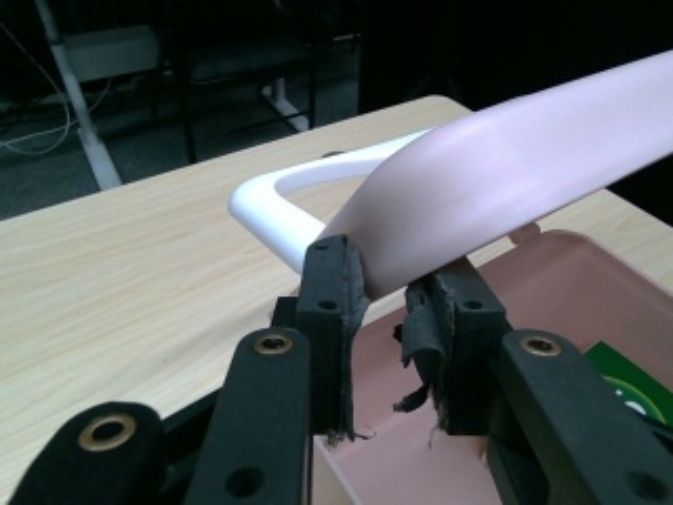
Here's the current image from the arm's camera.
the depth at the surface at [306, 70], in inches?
53.8 in.

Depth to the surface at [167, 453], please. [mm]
62 mm.

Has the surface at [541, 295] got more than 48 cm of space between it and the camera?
No.

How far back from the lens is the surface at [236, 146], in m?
1.693 m.

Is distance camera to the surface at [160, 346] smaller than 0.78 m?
Yes.

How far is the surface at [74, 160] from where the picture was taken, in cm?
157.6 cm.

